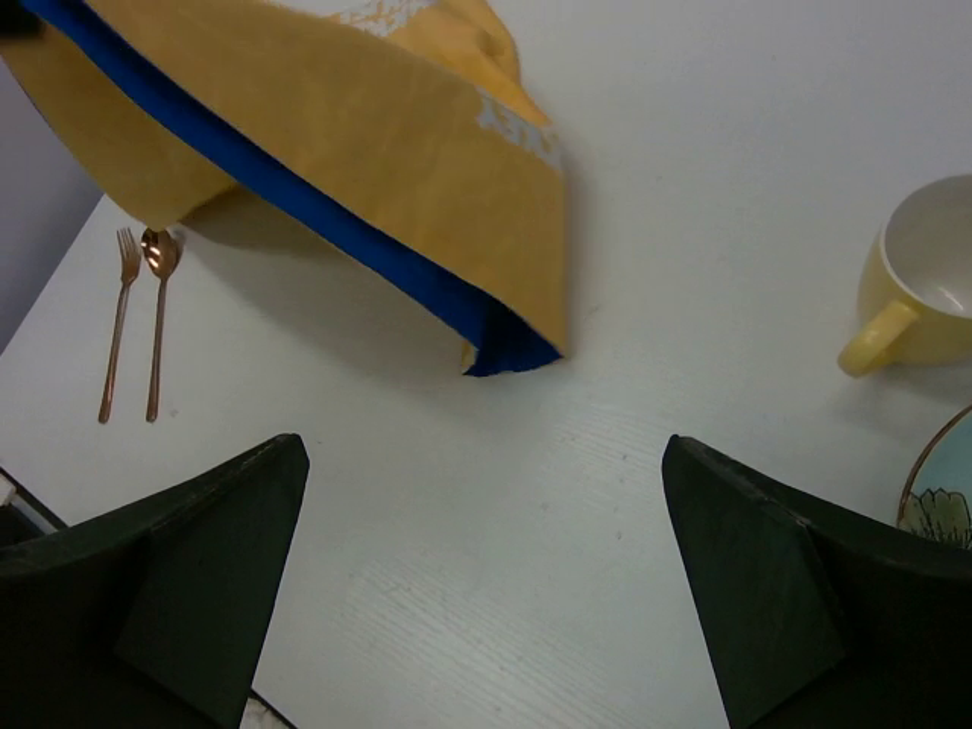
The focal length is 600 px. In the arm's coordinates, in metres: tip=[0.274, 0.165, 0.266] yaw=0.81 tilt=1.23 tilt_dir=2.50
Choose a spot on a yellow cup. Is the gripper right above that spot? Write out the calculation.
Yellow cup: pixel (930, 274)
Where the gripper would land: (622, 531)
Gap right in the image ≈ 0.189 m
Gap up in the image ≈ 0.133 m
Image right, in the arm's axes = (cos(yaw), sin(yaw)) = (cos(0.81), sin(0.81)) = (0.689, 0.724)
Image up, in the arm's axes = (-sin(yaw), cos(yaw)) = (-0.724, 0.689)
Move = gap right × image right + gap up × image up = 0.189 × (0.689, 0.724) + 0.133 × (-0.724, 0.689) = (0.034, 0.228) m
Goal = tip + move = (0.274, 0.165) + (0.034, 0.228) = (0.308, 0.393) m
Length of the move = √(0.034² + 0.228²) = 0.231 m
Lined up (within 0.02 m)? 0.231 ≥ 0.02, so no
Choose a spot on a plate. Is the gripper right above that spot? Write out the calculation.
Plate: pixel (933, 512)
Where the gripper would land: (622, 531)
Gap right in the image ≈ 0.168 m
Gap up in the image ≈ 0.004 m
Image right, in the arm's axes = (cos(yaw), sin(yaw)) = (cos(0.81), sin(0.81)) = (0.689, 0.724)
Image up, in the arm's axes = (-sin(yaw), cos(yaw)) = (-0.724, 0.689)
Move = gap right × image right + gap up × image up = 0.168 × (0.689, 0.724) + 0.004 × (-0.724, 0.689) = (0.113, 0.124) m
Goal = tip + move = (0.274, 0.165) + (0.113, 0.124) = (0.387, 0.289) m
Length of the move = √(0.113² + 0.124²) = 0.168 m
Lined up (within 0.02 m)? 0.168 ≥ 0.02, so no
